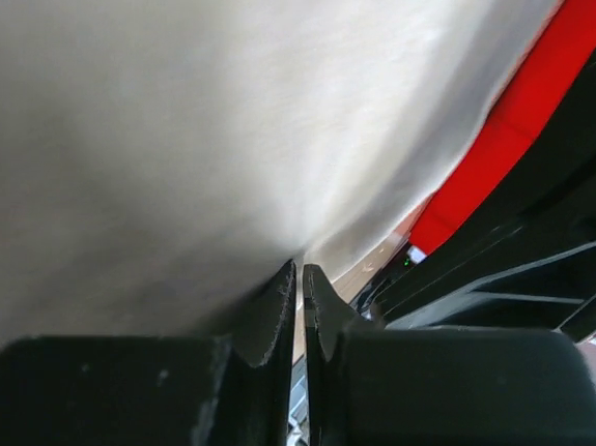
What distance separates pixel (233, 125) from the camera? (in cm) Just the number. 8.3
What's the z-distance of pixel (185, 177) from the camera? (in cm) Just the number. 8.1
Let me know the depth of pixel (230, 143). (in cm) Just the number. 8.5
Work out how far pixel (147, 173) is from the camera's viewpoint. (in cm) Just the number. 7.3
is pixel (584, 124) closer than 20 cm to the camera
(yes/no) yes
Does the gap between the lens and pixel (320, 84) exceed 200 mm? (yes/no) no
